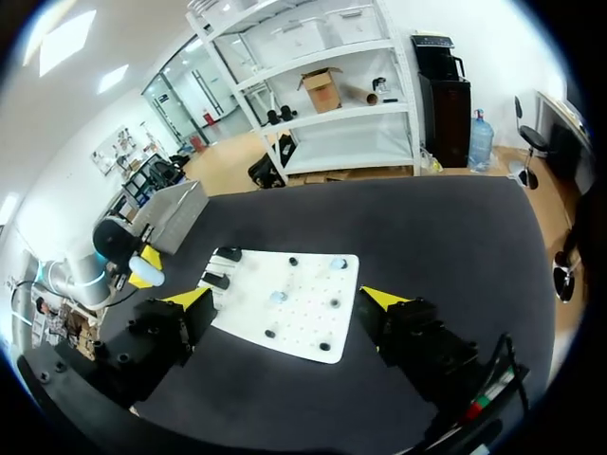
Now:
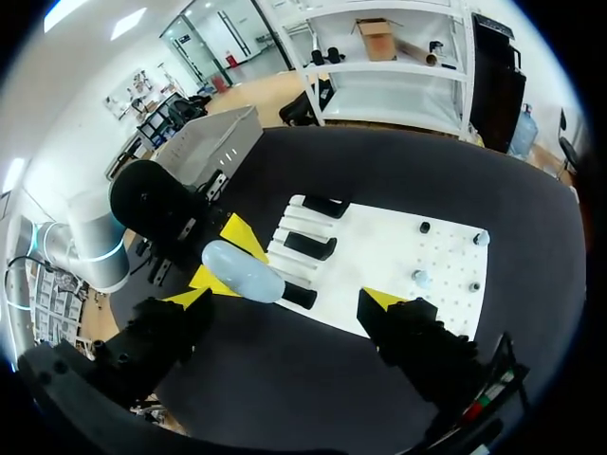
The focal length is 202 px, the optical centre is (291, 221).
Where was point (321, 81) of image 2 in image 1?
[284, 136]
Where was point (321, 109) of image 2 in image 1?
[283, 165]
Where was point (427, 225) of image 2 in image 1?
[293, 259]
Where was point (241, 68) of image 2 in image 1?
[218, 126]
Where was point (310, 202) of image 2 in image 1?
[220, 252]
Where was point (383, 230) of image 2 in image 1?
[265, 267]
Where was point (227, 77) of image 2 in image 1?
[203, 136]
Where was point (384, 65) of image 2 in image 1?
[331, 115]
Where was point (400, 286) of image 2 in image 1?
[272, 305]
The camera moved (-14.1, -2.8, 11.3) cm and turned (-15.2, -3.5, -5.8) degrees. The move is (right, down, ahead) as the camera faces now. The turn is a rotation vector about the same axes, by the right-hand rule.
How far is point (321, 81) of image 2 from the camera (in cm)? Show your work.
In image 1: (284, 136)
Lens distortion: too large to triangulate
Depth ≈ 155.9 cm
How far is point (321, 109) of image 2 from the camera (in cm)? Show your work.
In image 1: (283, 165)
Lens distortion: too large to triangulate
Depth ≈ 144.0 cm
